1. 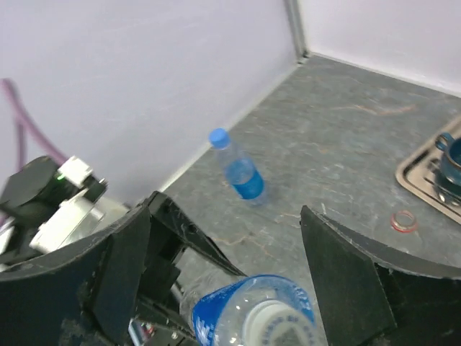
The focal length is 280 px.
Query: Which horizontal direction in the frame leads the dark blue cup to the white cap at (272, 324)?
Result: left
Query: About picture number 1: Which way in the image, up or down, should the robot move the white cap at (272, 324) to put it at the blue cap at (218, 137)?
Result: up
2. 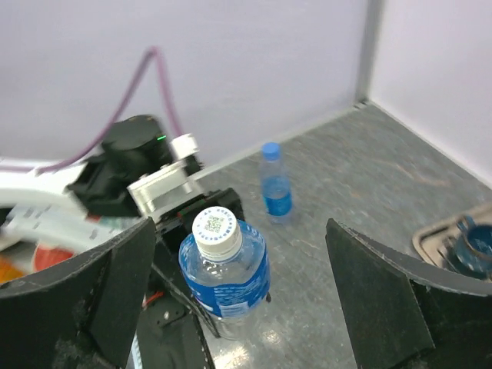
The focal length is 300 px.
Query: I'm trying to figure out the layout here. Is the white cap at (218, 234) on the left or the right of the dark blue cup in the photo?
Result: left
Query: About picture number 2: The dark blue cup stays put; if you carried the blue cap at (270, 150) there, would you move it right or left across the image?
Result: right
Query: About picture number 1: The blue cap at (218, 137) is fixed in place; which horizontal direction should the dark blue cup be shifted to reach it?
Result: left
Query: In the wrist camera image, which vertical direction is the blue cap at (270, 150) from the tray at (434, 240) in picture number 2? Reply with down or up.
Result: up
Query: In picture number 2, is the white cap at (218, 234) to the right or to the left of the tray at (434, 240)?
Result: left
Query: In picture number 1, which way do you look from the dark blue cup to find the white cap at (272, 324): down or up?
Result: down
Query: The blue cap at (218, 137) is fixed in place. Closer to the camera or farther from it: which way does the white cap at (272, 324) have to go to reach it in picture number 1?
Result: farther
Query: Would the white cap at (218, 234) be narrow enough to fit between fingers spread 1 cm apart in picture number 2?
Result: No.
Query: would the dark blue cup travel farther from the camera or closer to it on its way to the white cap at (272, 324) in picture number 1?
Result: closer
